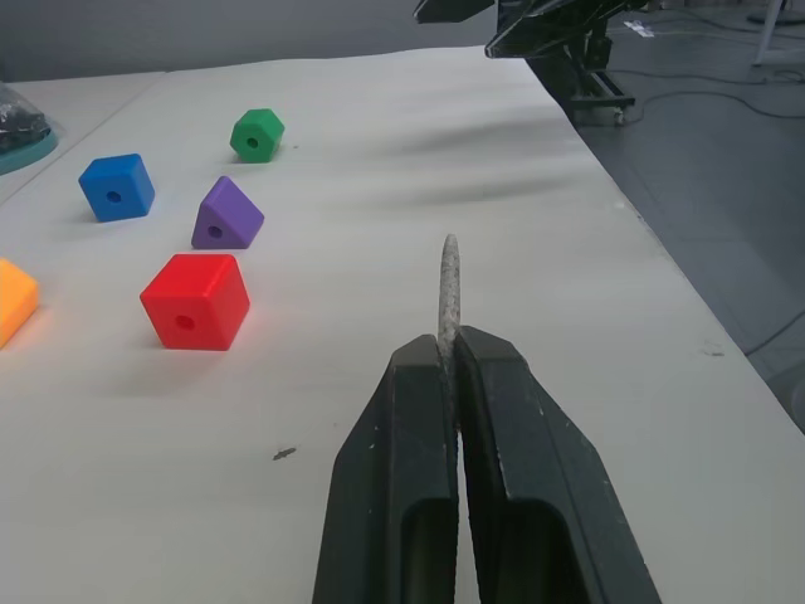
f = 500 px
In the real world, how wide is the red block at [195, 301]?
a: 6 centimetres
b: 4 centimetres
b
